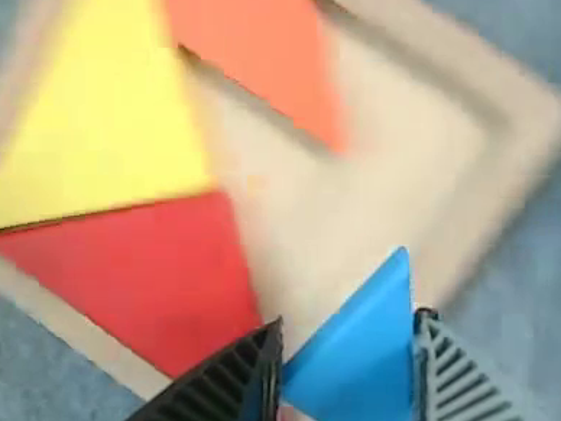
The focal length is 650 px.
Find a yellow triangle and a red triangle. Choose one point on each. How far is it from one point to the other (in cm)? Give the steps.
Yellow triangle: pixel (106, 136), depth ≈ 16.3 cm
Red triangle: pixel (158, 272), depth ≈ 16.8 cm
Difference across the image ≈ 3.6 cm
Depth difference = 16.8 - 16.3 = 0.5 cm
Total distance = √(difference across the image² + depth difference²) = √(3.6² + 0.5²) = 3.6 cm
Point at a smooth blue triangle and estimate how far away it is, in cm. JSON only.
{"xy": [350, 378], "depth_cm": 12.2}
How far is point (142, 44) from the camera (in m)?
0.155
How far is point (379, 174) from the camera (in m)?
0.158
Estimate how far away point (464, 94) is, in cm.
14.8
